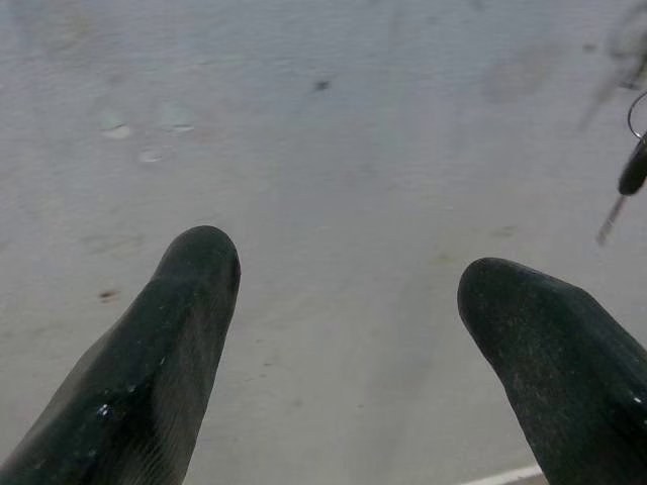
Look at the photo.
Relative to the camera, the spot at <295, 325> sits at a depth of 0.437m.
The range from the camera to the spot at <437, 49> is 0.326m.
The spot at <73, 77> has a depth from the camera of 0.270m.
